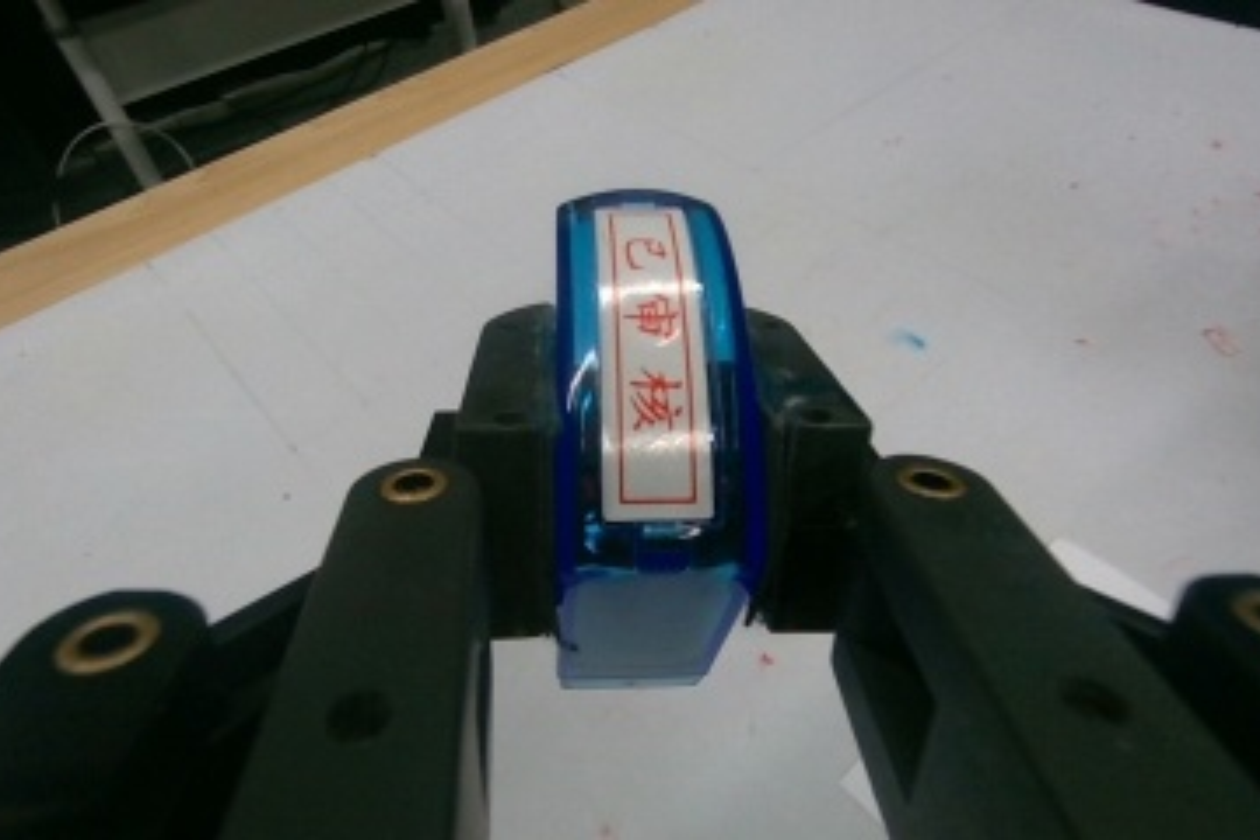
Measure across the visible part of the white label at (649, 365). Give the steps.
Physical size ≈ 1.2 cm
Endpoints: (603, 367), (704, 364)
Size in pixels = √((704 − 603)² + (367 − 364)²) = 101 px
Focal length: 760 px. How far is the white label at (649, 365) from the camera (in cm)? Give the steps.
Depth = focal length × physical size / size in pixels = 760 × 1.2 / 101 = 9.0 cm
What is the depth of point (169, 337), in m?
0.311
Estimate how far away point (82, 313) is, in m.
0.325
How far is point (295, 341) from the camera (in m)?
0.305
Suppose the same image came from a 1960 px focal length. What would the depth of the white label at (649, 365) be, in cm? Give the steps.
Depth = focal length × physical size / size in pixels = 1960 × 1.2 / 101 = 23.3 cm
